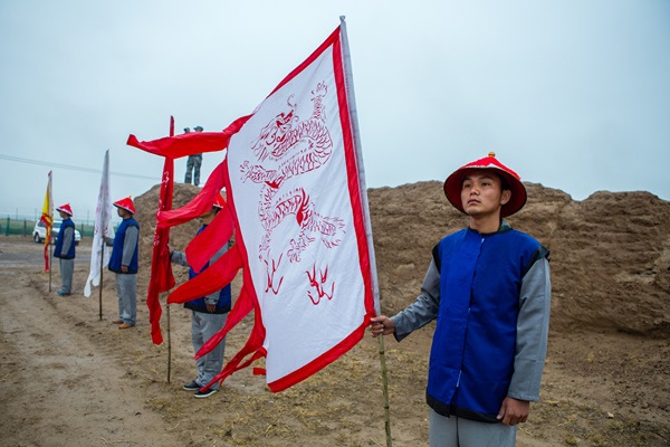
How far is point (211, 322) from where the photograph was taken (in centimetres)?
438

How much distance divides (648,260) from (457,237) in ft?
15.0

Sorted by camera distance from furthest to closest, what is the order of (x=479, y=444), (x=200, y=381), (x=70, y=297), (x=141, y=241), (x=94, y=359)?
(x=141, y=241), (x=70, y=297), (x=94, y=359), (x=200, y=381), (x=479, y=444)

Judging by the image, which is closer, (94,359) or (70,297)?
(94,359)

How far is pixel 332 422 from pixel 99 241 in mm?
5975

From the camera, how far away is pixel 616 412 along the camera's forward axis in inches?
156

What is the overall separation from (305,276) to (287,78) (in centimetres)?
141

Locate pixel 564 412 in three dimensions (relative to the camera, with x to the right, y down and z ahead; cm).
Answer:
(224, 185, 401)

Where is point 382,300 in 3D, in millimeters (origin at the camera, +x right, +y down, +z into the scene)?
(855, 1377, 7402)

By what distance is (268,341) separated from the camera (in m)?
2.55

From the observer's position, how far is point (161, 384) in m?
4.64

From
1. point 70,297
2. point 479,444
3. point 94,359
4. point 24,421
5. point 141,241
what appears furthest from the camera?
point 141,241

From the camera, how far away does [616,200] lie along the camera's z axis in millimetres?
5844

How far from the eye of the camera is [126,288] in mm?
7312

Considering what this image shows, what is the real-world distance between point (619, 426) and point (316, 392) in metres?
2.86

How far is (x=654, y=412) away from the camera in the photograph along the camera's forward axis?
3924 millimetres

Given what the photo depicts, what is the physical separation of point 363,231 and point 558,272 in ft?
15.5

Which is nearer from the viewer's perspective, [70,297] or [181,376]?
[181,376]

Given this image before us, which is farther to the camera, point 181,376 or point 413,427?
point 181,376

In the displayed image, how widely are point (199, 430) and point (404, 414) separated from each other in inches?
74.9

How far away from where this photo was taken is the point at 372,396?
4426 millimetres

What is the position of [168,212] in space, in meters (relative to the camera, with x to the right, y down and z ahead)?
(-1.67, -0.11, 4.12)

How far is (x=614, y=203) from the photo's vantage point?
581 centimetres
